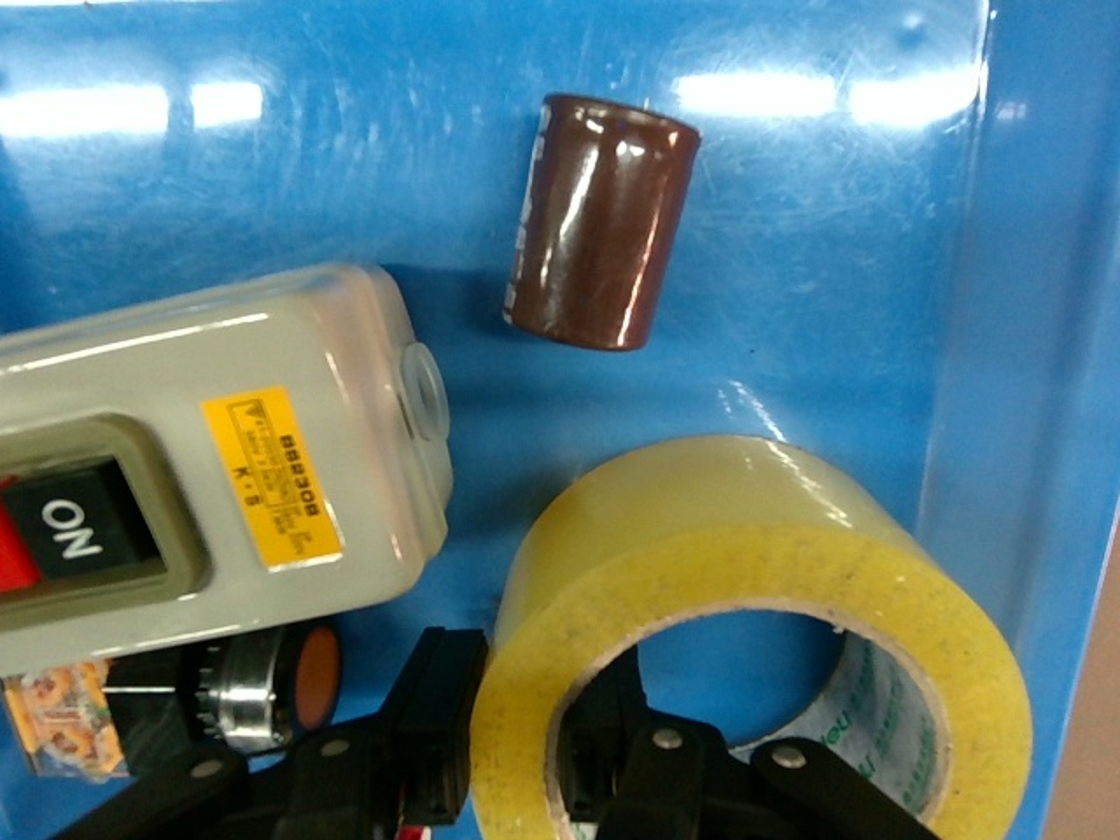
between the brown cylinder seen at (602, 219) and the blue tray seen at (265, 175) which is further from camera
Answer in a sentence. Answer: My answer is the blue tray.
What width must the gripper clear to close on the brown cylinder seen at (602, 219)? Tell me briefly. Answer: Approximately 2.8 cm.
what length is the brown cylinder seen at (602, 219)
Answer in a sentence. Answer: It's 4.2 cm long.
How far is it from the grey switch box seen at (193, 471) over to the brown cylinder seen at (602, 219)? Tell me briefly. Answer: Straight line: 7.9 cm.
